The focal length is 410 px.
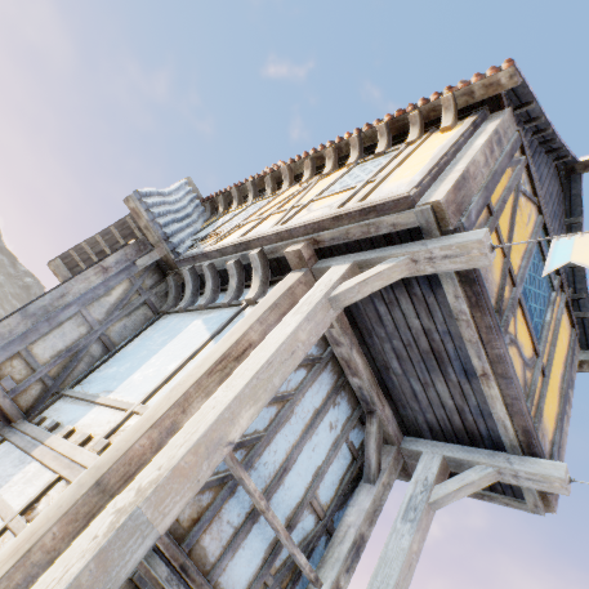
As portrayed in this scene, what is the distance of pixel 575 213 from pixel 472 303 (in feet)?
17.4

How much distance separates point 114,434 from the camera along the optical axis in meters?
3.64

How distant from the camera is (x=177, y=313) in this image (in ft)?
19.9

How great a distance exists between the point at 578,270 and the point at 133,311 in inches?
296

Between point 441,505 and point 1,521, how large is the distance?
4.31 metres

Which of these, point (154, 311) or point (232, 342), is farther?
point (154, 311)

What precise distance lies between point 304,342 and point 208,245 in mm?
3226

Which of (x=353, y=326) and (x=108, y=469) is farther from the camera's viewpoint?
(x=353, y=326)

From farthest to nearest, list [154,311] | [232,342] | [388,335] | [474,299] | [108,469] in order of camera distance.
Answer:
1. [154,311]
2. [388,335]
3. [474,299]
4. [232,342]
5. [108,469]

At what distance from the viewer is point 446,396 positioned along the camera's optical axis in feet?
16.0

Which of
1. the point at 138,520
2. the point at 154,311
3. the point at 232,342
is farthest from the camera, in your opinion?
the point at 154,311

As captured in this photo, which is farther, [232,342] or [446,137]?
[446,137]

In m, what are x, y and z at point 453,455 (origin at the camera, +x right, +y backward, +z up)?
(1.86, -5.11, -1.90)

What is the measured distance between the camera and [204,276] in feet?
20.3

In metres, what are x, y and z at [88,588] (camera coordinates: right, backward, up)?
(-1.07, -2.12, -1.51)

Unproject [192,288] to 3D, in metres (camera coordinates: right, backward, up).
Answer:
(-1.53, -6.04, 0.11)

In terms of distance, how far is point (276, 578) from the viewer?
4304 millimetres

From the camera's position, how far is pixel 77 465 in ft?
11.0

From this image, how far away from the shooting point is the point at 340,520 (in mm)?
4985

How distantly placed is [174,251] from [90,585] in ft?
15.9

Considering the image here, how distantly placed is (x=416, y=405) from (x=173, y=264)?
409cm

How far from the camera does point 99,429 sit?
385 cm

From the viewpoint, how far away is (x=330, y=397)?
5.19 metres
